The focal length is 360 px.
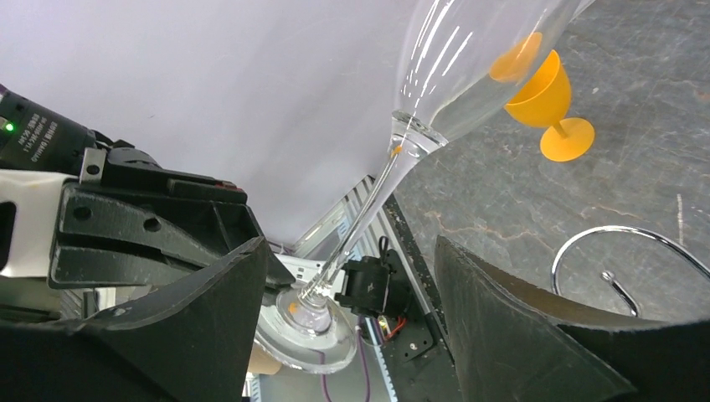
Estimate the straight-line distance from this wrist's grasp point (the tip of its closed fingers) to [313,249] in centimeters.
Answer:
74.3

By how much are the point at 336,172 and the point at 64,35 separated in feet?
1.676

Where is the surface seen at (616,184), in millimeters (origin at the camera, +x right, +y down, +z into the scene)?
(350, -24, 476)

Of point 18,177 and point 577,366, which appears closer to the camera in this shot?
point 577,366

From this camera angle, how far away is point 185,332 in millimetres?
77

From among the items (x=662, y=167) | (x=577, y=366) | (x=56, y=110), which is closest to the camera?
(x=577, y=366)

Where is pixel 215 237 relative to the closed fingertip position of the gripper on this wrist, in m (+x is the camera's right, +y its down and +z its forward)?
(-0.082, 0.004, 0.069)

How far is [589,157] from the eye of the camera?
1.688 feet

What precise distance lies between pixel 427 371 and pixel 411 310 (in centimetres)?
9.8

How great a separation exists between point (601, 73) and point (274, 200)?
0.655m

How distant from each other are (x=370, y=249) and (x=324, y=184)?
0.640ft

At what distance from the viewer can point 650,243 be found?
1.404ft

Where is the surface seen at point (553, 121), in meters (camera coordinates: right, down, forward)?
(0.265, -0.106, 0.475)

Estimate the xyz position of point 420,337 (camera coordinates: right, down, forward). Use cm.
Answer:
(10.9, 21.9, 58.2)

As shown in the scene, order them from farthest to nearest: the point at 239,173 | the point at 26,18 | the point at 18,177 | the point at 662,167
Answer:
1. the point at 239,173
2. the point at 26,18
3. the point at 662,167
4. the point at 18,177

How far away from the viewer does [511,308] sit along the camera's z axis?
0.077 meters

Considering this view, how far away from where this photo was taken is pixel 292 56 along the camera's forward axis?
613 mm

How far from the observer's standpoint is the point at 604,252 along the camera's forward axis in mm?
457

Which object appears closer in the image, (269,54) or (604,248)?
(604,248)

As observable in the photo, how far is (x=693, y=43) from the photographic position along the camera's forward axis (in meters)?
0.479

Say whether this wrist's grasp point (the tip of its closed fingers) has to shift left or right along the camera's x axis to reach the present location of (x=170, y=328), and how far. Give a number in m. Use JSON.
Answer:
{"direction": "left", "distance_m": 0.035}

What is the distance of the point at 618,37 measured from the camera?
553 millimetres

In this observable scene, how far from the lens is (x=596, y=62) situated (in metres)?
0.562

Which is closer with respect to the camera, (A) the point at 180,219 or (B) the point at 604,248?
(A) the point at 180,219

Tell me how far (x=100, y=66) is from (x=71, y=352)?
2.133 ft

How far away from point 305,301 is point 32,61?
604 millimetres

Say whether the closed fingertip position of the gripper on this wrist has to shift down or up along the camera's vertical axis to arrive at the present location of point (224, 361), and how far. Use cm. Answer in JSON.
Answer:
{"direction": "down", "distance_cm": 2.7}
